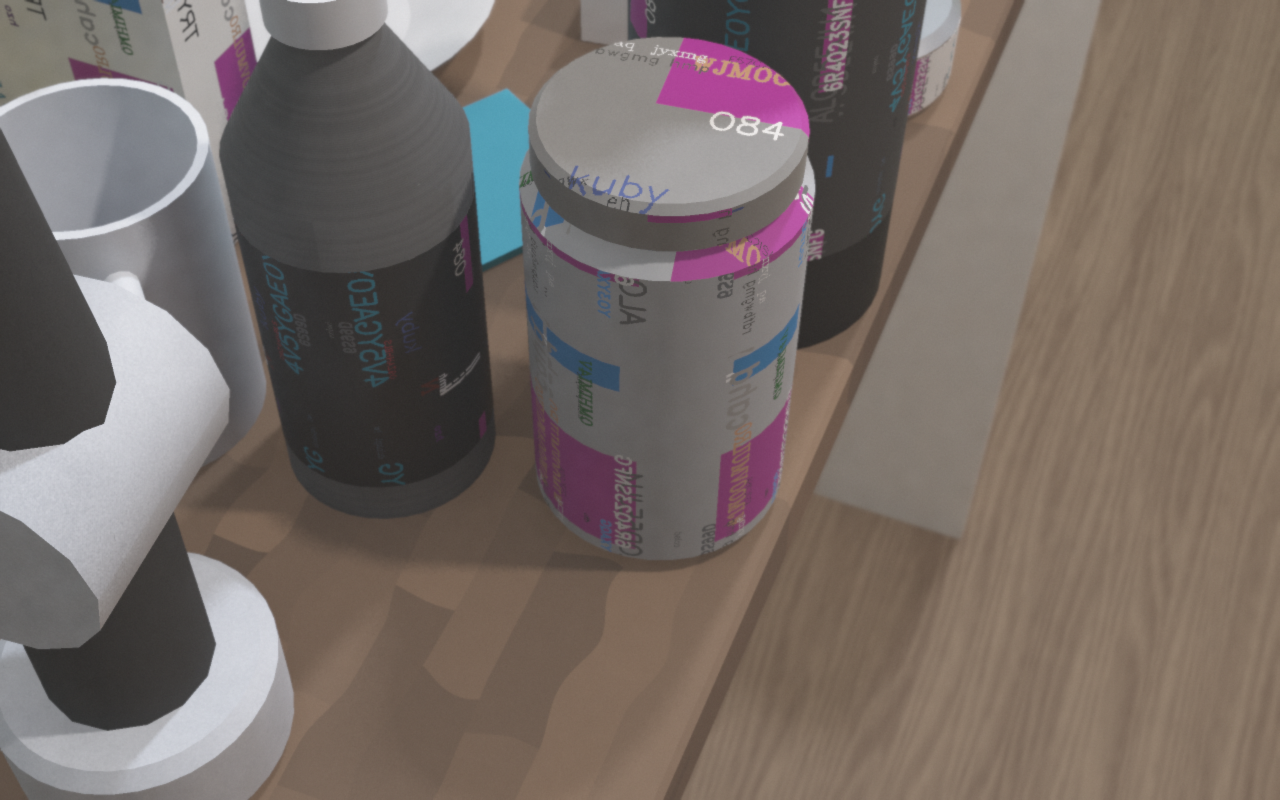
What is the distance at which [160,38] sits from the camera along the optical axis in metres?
0.497

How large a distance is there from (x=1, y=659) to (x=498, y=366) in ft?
0.596

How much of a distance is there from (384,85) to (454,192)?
0.034 m

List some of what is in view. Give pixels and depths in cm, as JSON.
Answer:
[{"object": "jar", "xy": [663, 291], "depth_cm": 39.0}]

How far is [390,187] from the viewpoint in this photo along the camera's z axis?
15.76 inches

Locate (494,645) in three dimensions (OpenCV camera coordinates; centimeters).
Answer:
(-4.1, 6.9, 45.7)

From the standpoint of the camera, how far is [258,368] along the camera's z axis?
51.0cm

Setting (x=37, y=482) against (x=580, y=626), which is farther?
(x=580, y=626)

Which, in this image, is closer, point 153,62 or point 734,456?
point 734,456

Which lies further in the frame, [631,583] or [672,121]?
[631,583]

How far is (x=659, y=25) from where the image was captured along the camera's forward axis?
0.460 meters

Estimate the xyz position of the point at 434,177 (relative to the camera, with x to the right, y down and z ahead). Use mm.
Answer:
(-51, -56, 407)

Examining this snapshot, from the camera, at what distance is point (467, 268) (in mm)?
439

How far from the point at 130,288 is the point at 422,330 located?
77 millimetres

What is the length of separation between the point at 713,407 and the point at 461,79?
257mm

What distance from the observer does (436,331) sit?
43.9 cm

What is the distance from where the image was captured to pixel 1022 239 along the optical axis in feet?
4.091

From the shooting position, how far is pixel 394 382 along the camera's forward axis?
1.458ft
